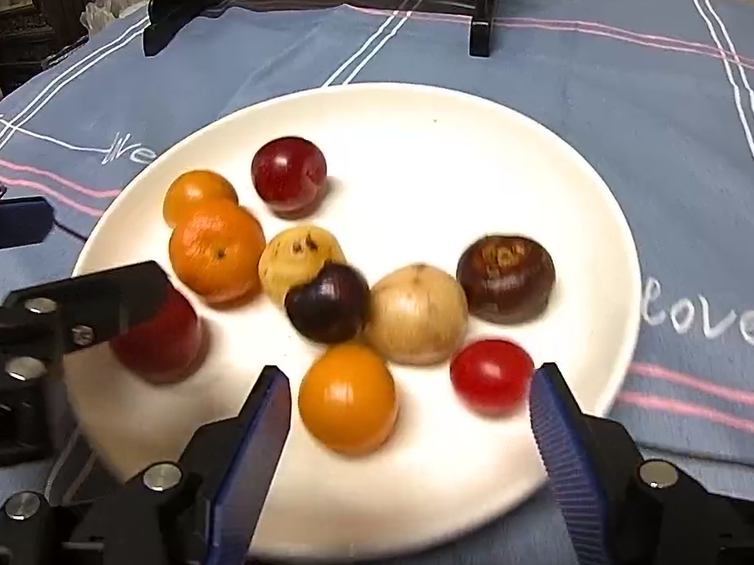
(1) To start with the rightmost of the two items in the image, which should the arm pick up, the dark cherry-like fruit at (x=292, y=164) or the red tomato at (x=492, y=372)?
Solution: the red tomato
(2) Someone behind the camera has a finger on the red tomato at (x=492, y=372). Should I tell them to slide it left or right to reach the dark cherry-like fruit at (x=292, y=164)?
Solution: left
